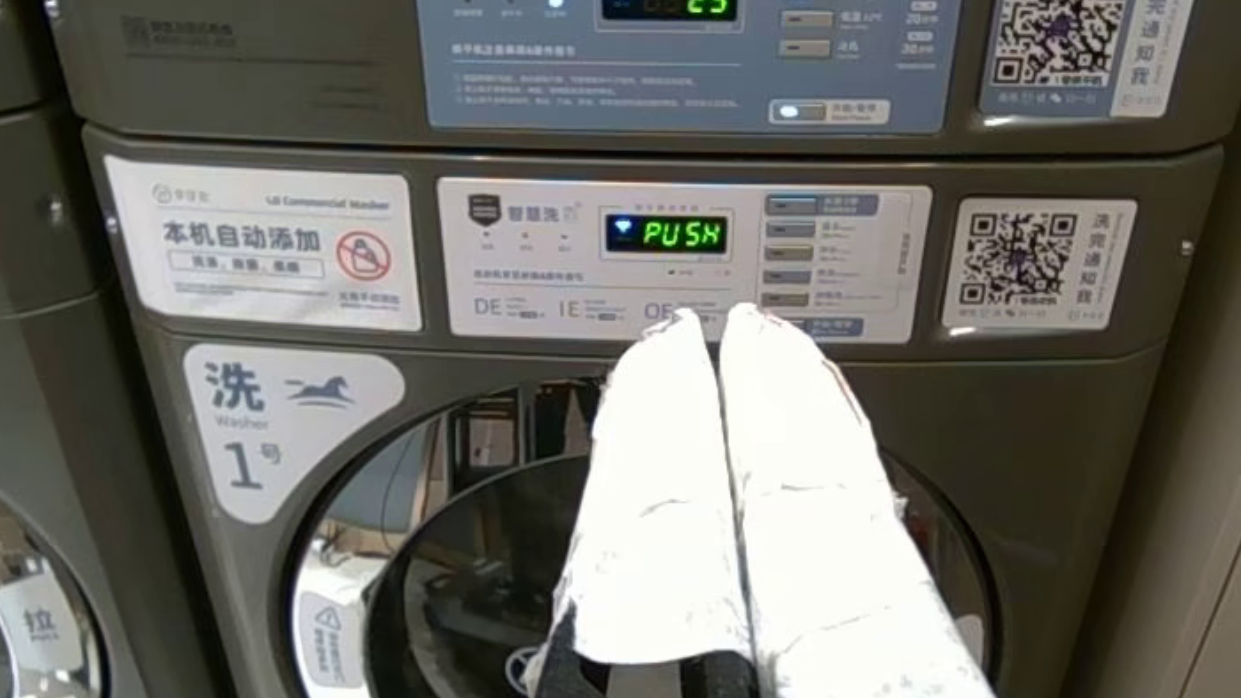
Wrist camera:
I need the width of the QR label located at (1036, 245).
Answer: 10.4 centimetres
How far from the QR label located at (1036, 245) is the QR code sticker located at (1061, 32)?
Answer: Around 12.6 centimetres.
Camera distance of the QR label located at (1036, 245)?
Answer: It's 68.3 centimetres away.
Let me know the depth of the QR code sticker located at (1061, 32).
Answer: 61.0 centimetres from the camera.
